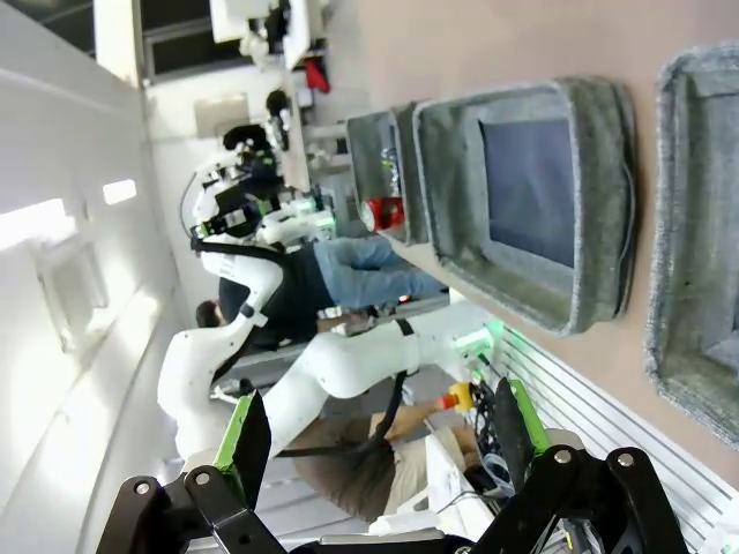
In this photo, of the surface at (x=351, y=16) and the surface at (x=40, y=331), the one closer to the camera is the surface at (x=40, y=331).
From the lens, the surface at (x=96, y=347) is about 2714 millimetres away.
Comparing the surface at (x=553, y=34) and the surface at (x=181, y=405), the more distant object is the surface at (x=181, y=405).
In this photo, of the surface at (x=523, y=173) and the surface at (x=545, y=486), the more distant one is the surface at (x=523, y=173).
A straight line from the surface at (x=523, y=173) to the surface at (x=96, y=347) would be 3201 millimetres long.
